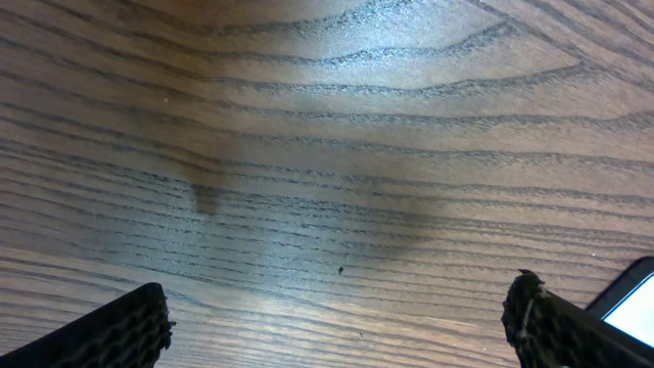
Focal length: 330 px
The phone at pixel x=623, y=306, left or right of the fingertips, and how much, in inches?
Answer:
About 5.7 inches to the right.
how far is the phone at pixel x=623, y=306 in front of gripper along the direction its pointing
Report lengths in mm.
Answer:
I'd say 48 millimetres.
